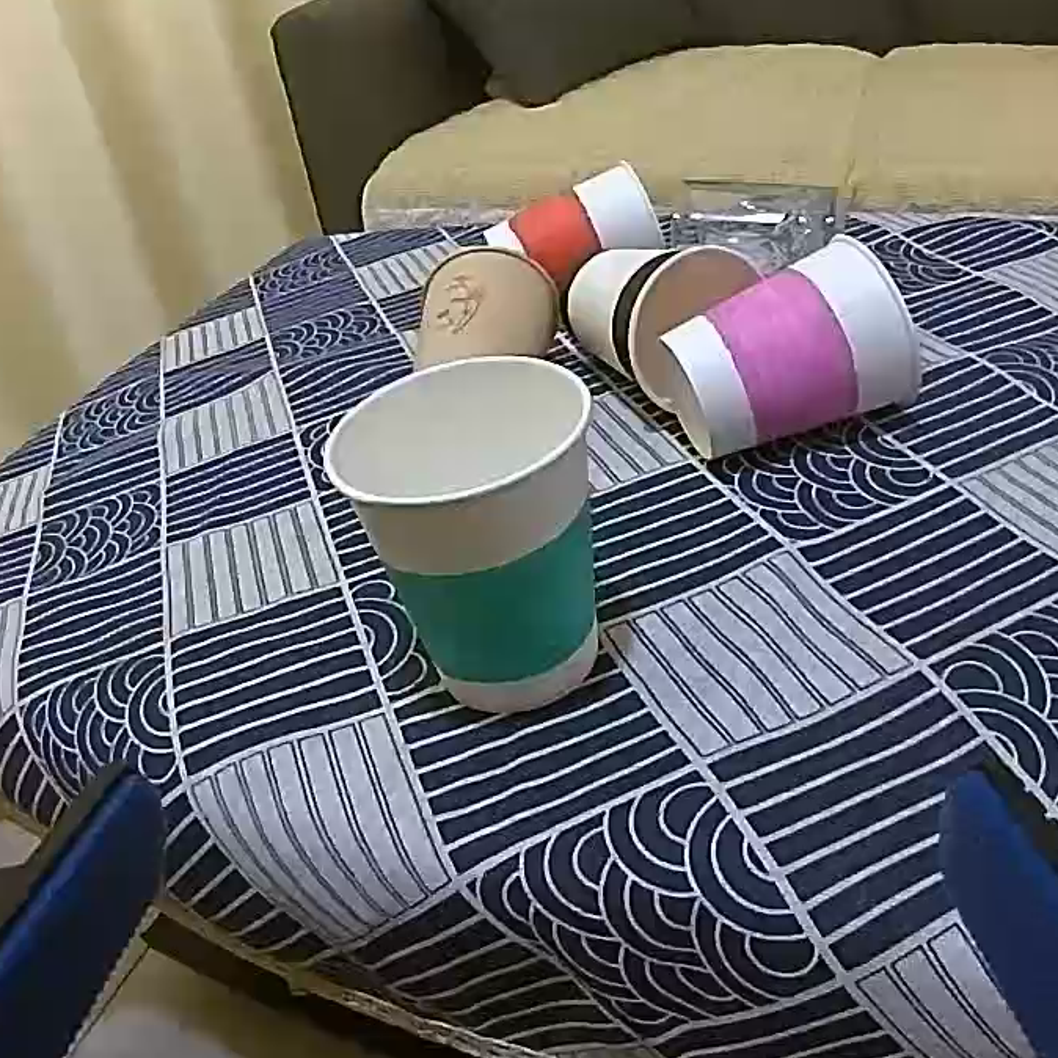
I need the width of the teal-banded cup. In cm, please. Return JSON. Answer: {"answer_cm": 6.1}
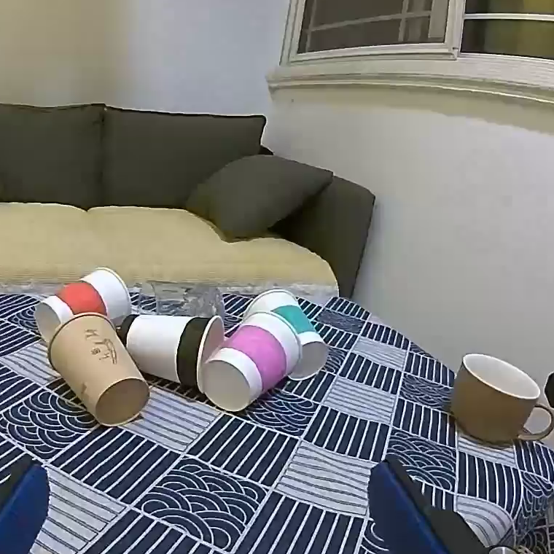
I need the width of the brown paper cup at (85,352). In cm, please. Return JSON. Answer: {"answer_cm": 5.5}
